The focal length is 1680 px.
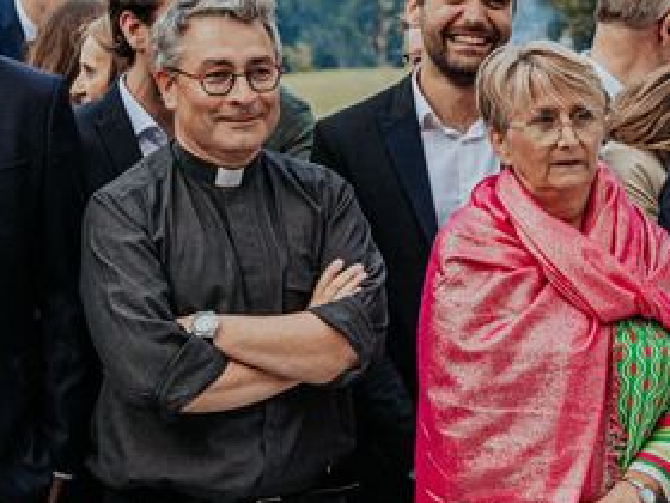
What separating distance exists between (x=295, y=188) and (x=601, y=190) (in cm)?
75

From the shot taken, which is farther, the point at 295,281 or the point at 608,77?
the point at 608,77

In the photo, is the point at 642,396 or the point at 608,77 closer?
the point at 642,396

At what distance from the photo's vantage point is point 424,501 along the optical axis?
4.03 metres

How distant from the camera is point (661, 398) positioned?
3.93m

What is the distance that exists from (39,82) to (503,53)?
1189 millimetres

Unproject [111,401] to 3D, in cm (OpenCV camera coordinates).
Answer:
(-52, 35, 401)

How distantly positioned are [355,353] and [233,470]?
381mm

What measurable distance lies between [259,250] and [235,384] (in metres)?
0.35

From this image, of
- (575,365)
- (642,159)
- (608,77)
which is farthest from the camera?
(608,77)

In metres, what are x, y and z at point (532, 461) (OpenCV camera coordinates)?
(0.46, 0.48, 3.86)

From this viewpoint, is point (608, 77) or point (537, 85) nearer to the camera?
point (537, 85)

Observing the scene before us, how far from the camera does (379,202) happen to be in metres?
4.60

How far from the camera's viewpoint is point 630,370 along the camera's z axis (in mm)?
3888

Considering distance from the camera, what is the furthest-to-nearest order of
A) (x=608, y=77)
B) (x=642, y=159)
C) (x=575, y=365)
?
(x=608, y=77) → (x=642, y=159) → (x=575, y=365)

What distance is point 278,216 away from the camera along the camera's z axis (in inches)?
159

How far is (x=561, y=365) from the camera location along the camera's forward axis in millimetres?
3853

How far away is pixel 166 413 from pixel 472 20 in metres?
1.56

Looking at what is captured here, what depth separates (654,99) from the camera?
506 cm

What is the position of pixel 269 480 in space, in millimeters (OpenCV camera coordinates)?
(-149, 521, 3861)

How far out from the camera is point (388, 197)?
181 inches

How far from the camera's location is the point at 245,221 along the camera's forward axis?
399cm

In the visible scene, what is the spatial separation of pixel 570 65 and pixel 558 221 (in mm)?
373
